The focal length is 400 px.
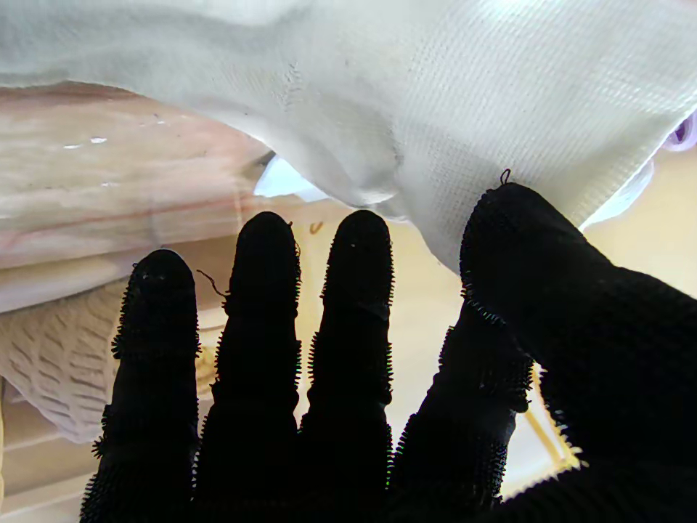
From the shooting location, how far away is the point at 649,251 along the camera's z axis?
612mm

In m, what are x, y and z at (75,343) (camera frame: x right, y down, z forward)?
(-0.300, 0.091, 0.420)

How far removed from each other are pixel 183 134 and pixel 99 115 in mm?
28

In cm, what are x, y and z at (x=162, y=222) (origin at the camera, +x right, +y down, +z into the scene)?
(-13.9, -2.9, 29.1)

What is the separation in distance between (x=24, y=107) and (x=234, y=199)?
155mm

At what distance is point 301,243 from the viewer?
1.661ft

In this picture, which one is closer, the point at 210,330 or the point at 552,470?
the point at 210,330

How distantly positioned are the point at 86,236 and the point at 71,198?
4.97 inches

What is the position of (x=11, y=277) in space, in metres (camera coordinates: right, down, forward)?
(-0.345, 0.017, 0.387)

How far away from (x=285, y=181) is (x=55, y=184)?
0.329 feet

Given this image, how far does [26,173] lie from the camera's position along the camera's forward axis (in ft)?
0.461

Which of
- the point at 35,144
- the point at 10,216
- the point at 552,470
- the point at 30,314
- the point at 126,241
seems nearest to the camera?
the point at 35,144

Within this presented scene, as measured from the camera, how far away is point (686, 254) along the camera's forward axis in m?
0.622

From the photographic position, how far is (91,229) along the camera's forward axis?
0.266 m

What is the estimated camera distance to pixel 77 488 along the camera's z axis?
0.361 m

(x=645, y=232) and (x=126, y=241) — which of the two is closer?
(x=126, y=241)

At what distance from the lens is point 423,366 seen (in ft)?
1.763

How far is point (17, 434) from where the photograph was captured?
14.38 inches

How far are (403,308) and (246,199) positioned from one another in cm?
32.4

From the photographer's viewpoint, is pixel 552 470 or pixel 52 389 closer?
pixel 52 389

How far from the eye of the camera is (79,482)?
1.192 feet

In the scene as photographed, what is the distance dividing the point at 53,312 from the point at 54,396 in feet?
0.303

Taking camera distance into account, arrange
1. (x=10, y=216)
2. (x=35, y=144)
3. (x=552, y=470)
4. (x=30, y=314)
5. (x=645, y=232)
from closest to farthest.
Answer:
(x=35, y=144), (x=10, y=216), (x=30, y=314), (x=552, y=470), (x=645, y=232)
